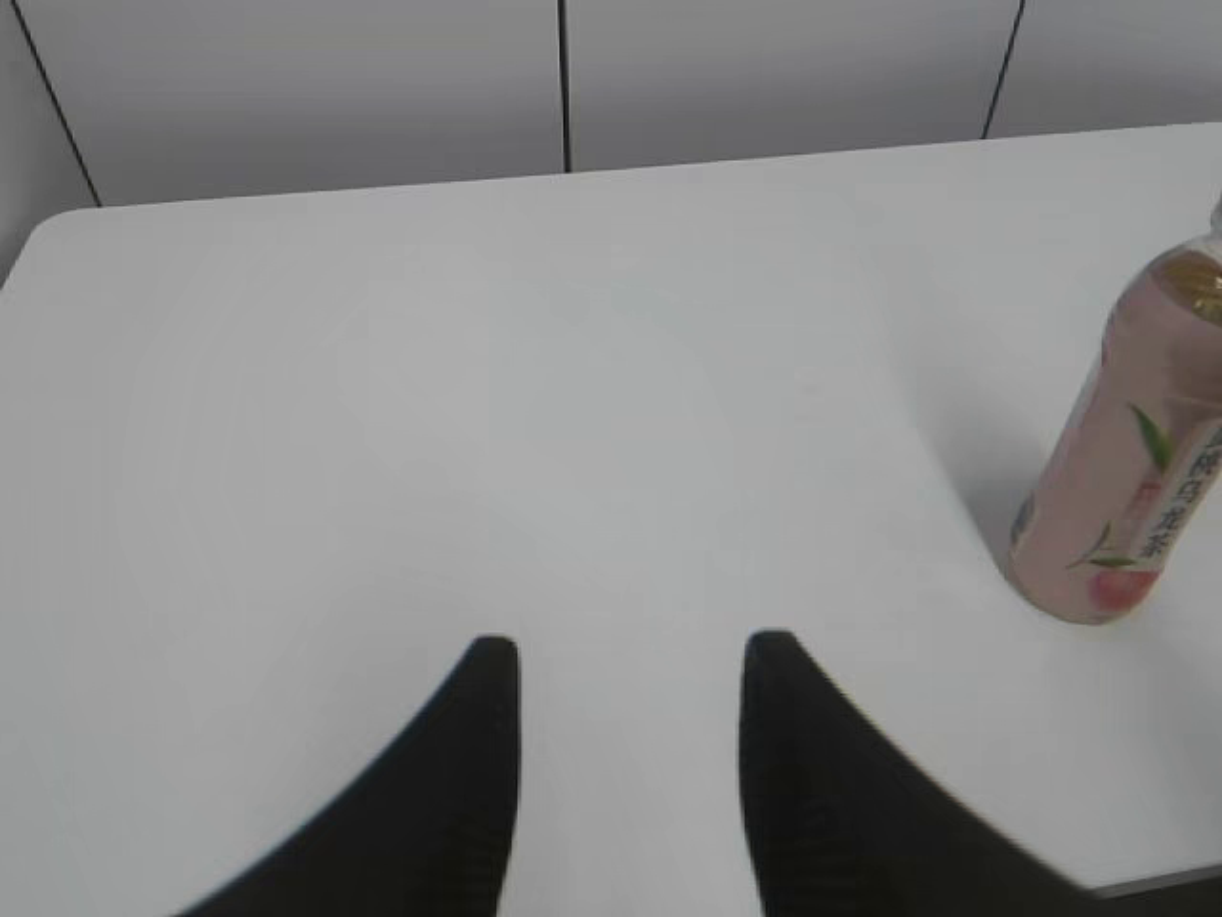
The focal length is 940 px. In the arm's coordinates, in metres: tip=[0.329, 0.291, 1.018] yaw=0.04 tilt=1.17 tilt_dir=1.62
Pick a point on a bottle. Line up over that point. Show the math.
Bottle: at (1129, 461)
Where the gripper would land: below the picture
Error right in the picture ≈ 0.190 m
Error up in the picture ≈ 0.192 m
Picture right, in the arm's axes = (cos(yaw), sin(yaw)) = (cos(0.04), sin(0.04)) = (0.999, 0.040)
Picture up, in the arm's axes = (-sin(yaw), cos(yaw)) = (-0.040, 0.999)
Move = error right × picture right + error up × picture up = 0.190 × (0.999, 0.040) + 0.192 × (-0.040, 0.999) = (0.182, 0.199) m
Target = tip + move = (0.329, 0.291) + (0.182, 0.199) = (0.511, 0.490) m
Distance to move = √(0.182² + 0.199²) = 0.270 m
Lined up to begin with (within 0.02 m)? 0.270 ≥ 0.02, so no
